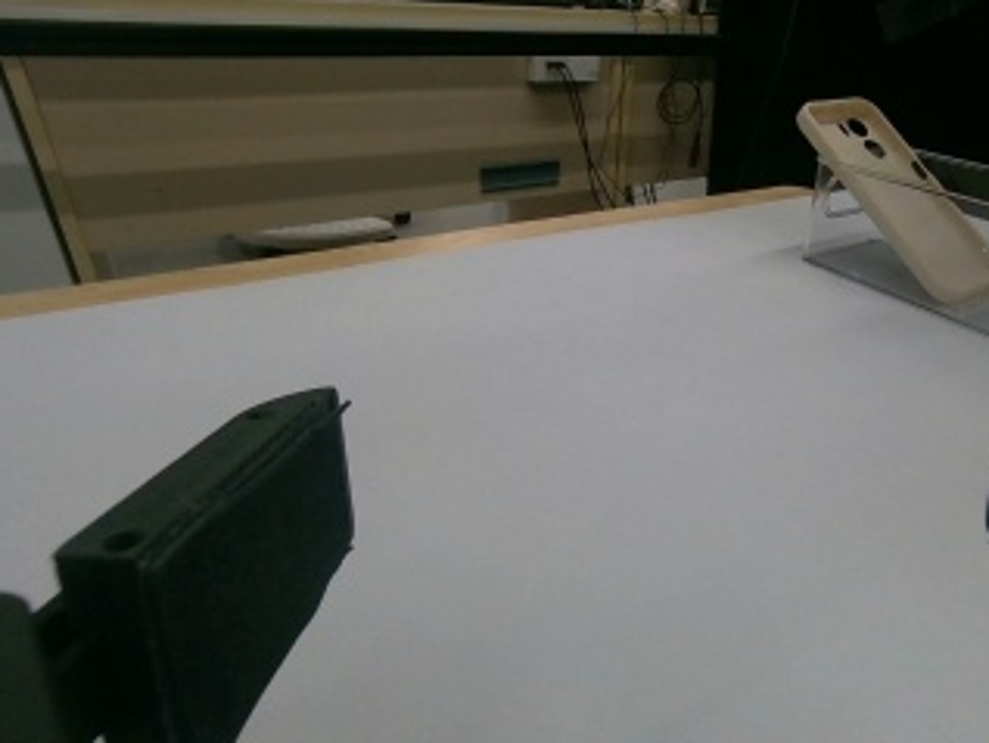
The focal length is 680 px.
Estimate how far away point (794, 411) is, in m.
0.308
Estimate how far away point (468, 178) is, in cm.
155.4
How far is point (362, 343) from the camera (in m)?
0.347
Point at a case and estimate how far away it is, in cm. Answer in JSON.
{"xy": [903, 200], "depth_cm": 45.4}
